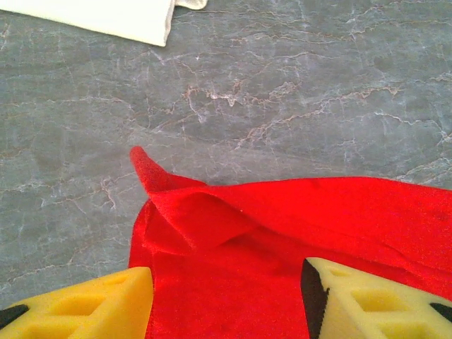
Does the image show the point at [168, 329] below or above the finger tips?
below
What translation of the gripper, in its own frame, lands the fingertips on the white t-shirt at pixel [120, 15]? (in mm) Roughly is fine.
left: 75 mm, up: 86 mm and forward: 150 mm
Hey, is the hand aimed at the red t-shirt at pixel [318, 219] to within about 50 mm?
no
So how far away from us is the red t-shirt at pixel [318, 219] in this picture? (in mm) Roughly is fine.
192 mm
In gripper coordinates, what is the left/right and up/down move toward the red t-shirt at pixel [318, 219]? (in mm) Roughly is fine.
right: 64 mm and down: 42 mm
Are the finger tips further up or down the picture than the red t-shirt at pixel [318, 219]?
down
